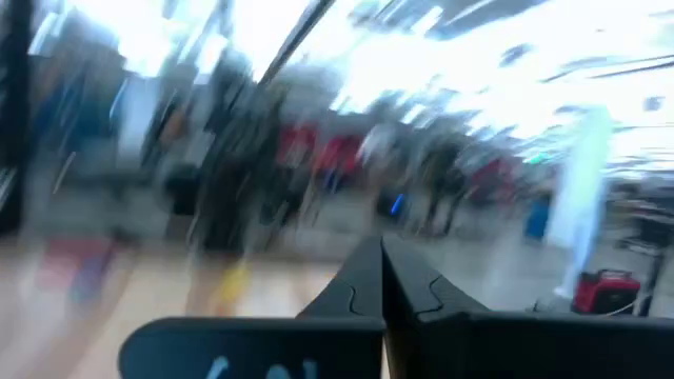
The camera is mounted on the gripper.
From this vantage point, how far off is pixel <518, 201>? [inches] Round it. 165
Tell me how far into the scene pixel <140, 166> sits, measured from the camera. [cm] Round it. 260
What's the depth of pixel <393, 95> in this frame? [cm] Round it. 356
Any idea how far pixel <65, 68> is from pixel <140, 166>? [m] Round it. 0.80
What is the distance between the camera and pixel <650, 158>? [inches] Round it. 126
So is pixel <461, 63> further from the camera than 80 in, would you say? yes
